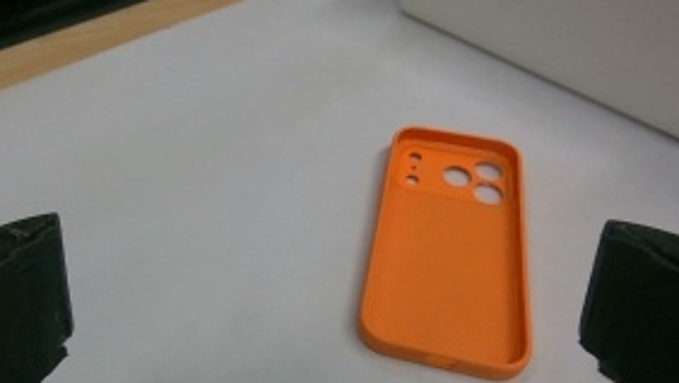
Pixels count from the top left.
### To bring the orange phone case @ 444,299 to the white box @ 636,13, is the motion to the right or to the left in the image?
right

### Is the orange phone case @ 444,299 too wide for the fingers, given they open to 3 cm? True or false?
true

### On screen, is the white box @ 636,13 positioned down or up compared with the orange phone case @ 444,299?
up

